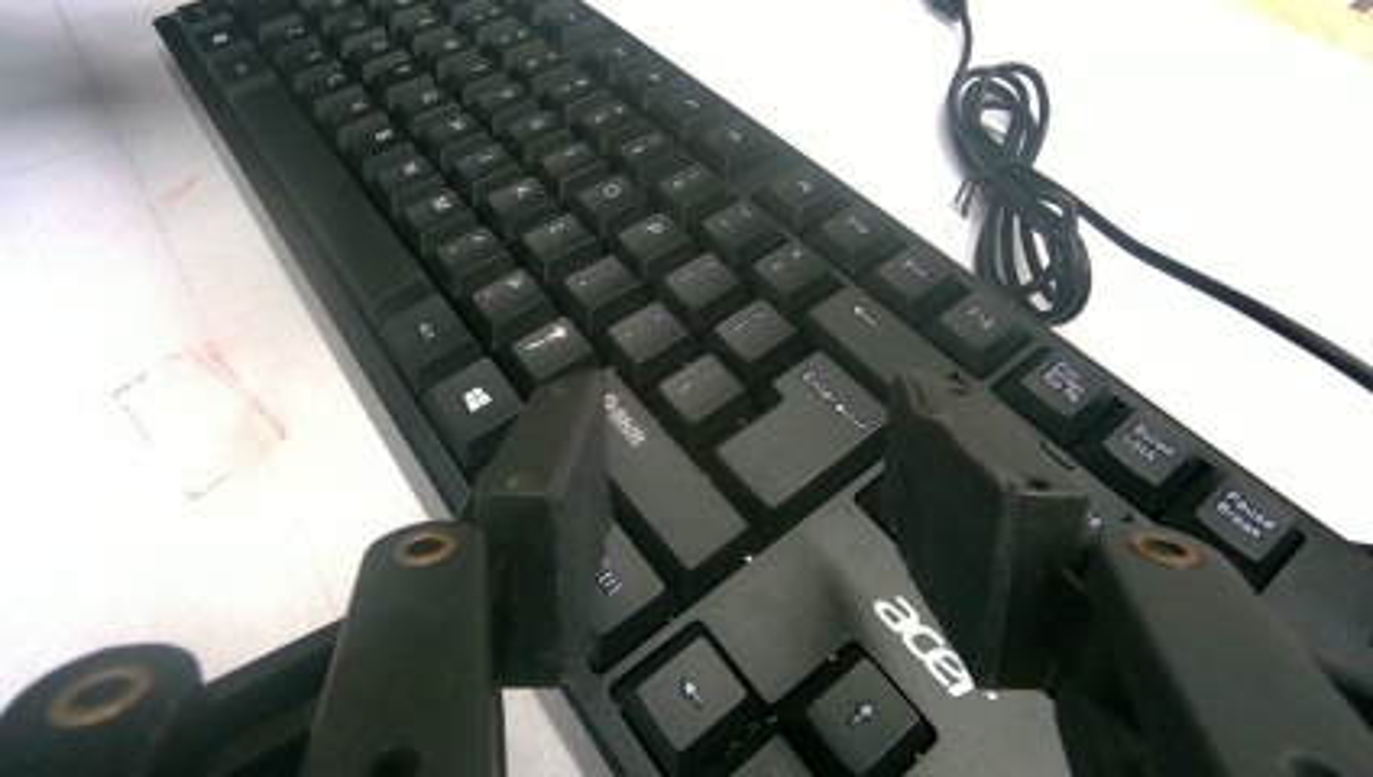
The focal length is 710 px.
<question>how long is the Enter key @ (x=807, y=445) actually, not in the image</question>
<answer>About 3 cm.</answer>
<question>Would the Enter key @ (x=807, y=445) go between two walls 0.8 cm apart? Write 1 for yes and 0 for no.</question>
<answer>0</answer>
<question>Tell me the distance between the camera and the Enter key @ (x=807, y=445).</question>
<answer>About 14 cm.</answer>
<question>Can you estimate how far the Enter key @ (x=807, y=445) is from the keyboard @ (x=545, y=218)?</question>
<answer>9 cm or so.</answer>
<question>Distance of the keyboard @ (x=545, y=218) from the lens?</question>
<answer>Somewhere near 18 cm.</answer>
